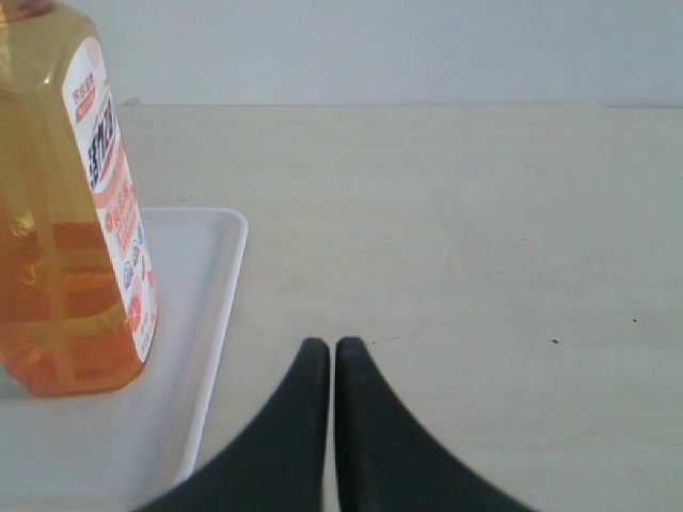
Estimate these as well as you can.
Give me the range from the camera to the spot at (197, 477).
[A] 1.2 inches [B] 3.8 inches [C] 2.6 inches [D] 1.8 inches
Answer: [C]
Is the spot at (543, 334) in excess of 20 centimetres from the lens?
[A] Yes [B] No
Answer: [A]
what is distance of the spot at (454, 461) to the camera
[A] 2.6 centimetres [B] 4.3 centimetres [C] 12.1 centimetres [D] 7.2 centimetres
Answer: [D]
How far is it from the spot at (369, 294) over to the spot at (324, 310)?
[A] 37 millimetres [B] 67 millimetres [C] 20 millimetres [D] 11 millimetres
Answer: [A]
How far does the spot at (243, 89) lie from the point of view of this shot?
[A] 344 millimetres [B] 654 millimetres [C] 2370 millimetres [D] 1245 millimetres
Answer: [B]
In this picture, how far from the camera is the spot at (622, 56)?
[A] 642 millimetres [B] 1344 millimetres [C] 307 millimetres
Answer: [A]
